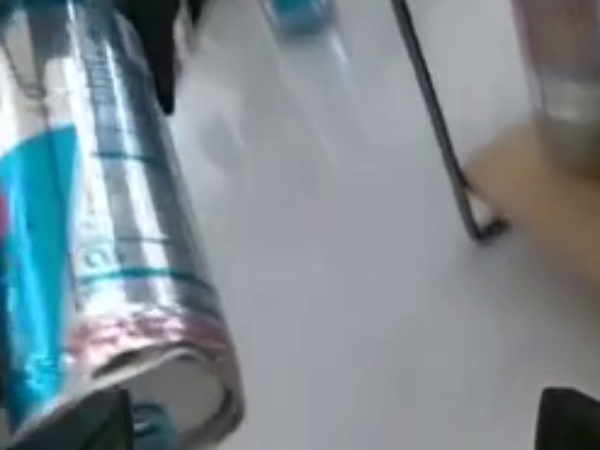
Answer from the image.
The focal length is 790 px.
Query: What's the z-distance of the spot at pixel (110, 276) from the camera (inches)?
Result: That's 5.5 inches.
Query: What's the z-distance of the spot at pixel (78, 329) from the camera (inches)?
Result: That's 5.2 inches.
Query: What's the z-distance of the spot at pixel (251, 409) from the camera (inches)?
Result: That's 14.5 inches.
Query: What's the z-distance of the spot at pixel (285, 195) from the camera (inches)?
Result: That's 18.8 inches.
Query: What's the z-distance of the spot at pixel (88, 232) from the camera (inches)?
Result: That's 5.8 inches.
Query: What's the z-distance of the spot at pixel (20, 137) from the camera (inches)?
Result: That's 6.7 inches.
